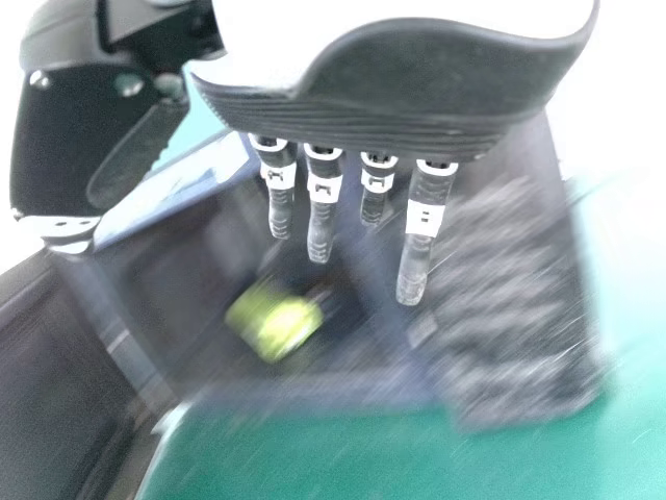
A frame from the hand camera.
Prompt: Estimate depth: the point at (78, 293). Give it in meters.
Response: 0.385 meters.

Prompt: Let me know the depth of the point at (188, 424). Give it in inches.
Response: 15.4 inches.

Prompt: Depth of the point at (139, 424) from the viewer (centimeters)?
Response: 38.9 centimeters.

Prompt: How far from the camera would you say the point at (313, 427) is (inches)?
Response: 13.2 inches.

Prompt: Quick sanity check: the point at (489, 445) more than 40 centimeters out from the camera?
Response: No.

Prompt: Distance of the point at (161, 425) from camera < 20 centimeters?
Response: No.

